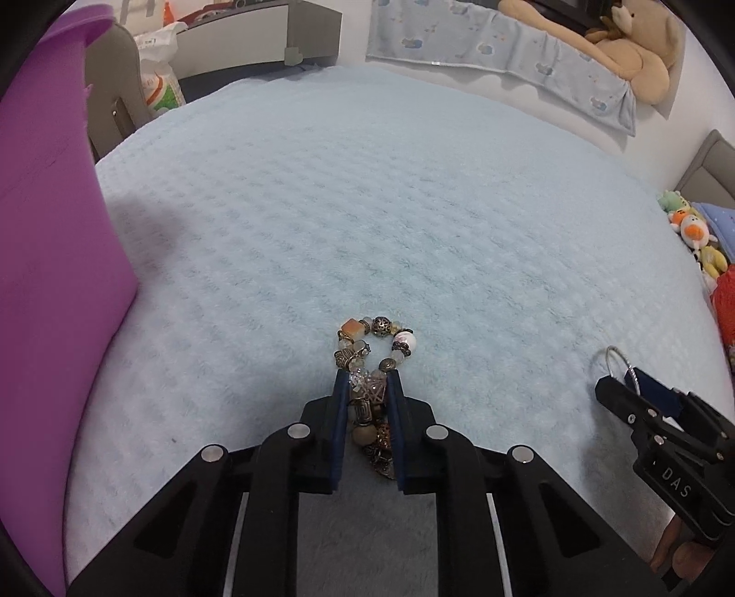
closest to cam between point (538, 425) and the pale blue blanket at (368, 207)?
point (538, 425)
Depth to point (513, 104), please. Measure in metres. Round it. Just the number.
0.78
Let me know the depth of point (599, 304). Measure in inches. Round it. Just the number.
7
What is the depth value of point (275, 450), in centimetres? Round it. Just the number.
7
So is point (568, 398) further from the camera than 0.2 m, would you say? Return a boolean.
False
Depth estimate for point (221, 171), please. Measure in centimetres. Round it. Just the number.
24
